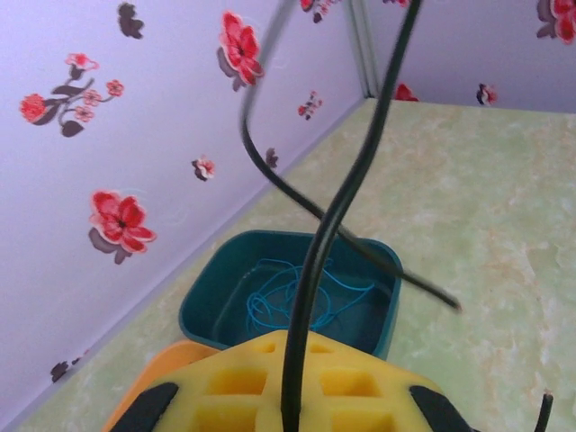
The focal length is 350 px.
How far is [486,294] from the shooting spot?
0.375m

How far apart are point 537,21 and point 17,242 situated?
2.631ft

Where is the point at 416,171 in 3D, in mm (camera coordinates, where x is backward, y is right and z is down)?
(-551, 200, -69)

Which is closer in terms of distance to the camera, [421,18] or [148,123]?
[148,123]

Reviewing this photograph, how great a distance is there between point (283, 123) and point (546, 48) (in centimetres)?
44.4

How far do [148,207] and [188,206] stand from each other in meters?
0.069

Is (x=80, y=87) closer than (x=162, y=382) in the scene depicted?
No

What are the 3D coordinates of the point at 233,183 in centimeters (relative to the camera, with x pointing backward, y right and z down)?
(-64.0, -9.8, -5.9)

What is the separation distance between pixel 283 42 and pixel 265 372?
0.659 m

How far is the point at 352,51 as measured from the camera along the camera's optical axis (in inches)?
29.74

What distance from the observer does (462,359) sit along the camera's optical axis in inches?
13.29

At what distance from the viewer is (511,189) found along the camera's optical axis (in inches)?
18.22

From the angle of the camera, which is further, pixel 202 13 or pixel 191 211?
pixel 191 211

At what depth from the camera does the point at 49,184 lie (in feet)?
1.467

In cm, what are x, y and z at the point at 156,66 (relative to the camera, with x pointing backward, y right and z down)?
(-49.6, -18.6, -21.1)

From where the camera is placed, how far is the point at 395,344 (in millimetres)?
370

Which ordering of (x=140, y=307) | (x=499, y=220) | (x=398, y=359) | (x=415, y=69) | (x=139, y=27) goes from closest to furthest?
(x=398, y=359) → (x=499, y=220) → (x=139, y=27) → (x=140, y=307) → (x=415, y=69)

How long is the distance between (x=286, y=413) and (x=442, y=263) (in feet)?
1.345

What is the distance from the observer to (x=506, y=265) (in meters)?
0.390

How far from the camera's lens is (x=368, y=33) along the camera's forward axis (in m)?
0.725

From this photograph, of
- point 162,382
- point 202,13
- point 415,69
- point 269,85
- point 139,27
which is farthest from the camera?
point 415,69

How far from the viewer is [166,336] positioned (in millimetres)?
484

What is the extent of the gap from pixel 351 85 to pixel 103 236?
58.6cm
